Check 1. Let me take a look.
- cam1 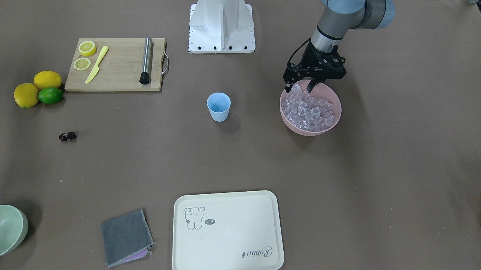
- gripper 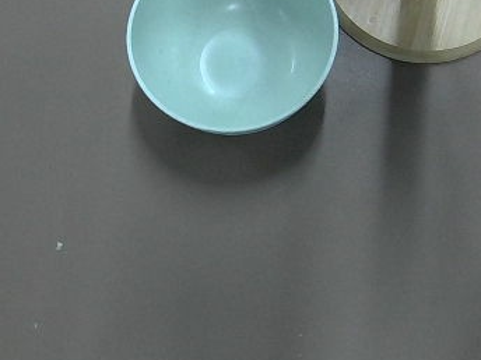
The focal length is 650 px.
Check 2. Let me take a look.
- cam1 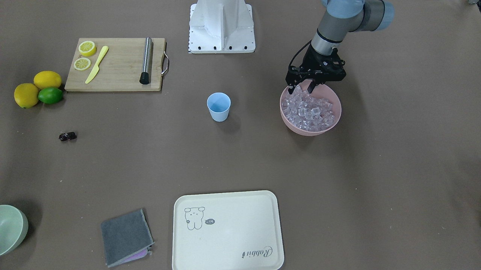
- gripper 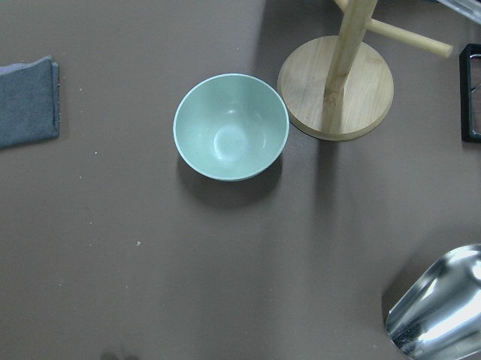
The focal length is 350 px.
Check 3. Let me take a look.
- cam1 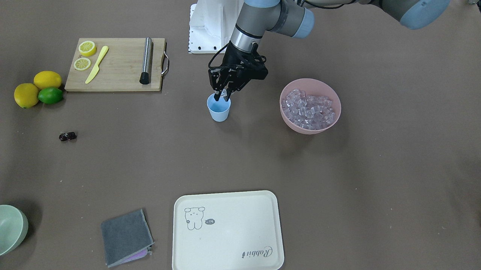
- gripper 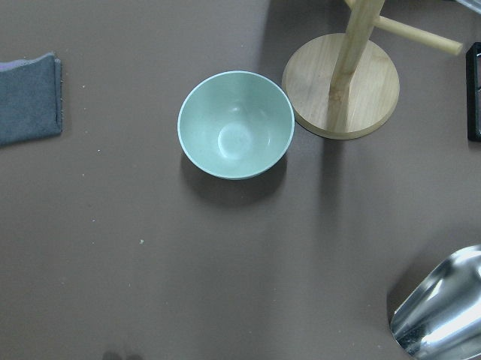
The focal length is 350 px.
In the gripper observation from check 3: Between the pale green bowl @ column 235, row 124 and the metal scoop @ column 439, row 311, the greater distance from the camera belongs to the pale green bowl.
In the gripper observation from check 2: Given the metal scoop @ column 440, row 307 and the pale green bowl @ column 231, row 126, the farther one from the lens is the pale green bowl.
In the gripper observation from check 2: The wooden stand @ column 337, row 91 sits 441 millimetres from the camera.
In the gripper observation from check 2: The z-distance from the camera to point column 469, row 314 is 360 millimetres.
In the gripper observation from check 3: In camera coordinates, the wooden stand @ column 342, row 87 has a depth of 435 millimetres.
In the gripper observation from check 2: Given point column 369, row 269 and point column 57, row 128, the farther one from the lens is point column 57, row 128.
